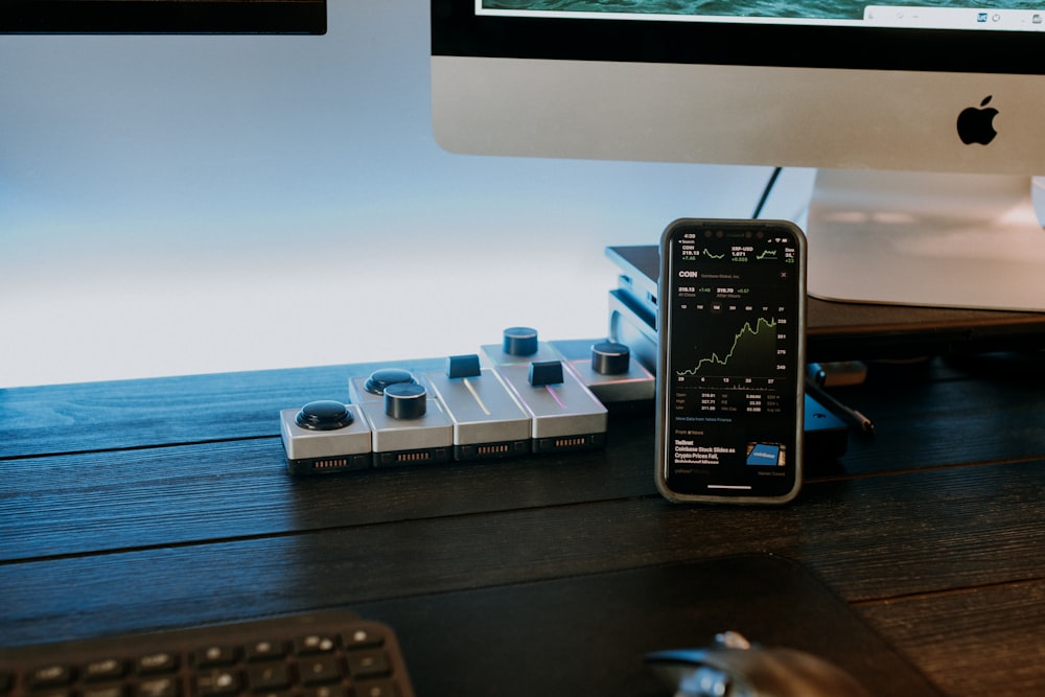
**Question:** What would you say the width of the smartphone is (centimetres)?
**Answer:** 7.7 cm

**Question:** Work out how long the smartphone is. In centimetres, please.
**Answer:** 15.0 cm

